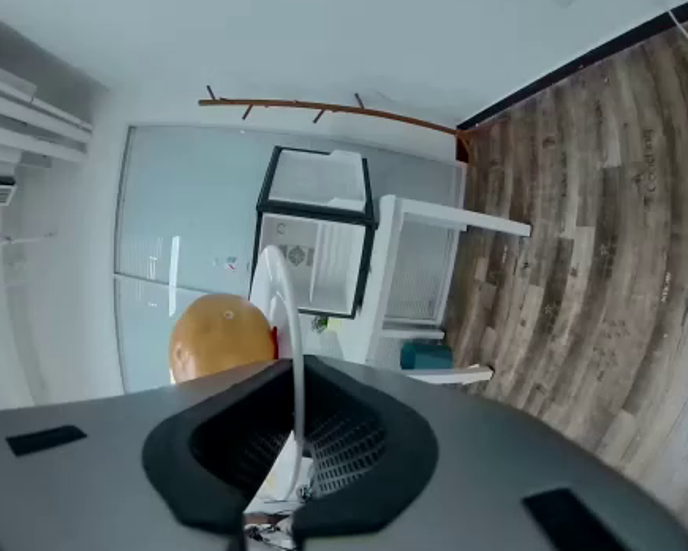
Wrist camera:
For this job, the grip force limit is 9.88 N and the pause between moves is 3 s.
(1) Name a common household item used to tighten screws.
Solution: A screwdriver
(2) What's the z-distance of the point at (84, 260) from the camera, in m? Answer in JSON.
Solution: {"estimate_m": 1.12}
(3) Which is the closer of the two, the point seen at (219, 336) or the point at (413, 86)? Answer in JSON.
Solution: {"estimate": "point seen at (219, 336)"}
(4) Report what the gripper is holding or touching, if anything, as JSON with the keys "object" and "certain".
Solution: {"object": "possibly a thin, curved white strip or cable", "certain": false}
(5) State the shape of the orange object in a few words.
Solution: Rounded, like a dome
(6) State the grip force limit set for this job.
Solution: 9.88 N
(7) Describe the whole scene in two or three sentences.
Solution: The view is turned sideways, showing a room with white walls, pale glassy panels and a wood-plank floor on the right. A white table holds an open white container with black edges, and a brown pole with pegs stands nearby. Grey and black gripper parts fill the bottom of the view, with a smooth orange object just beyond them.
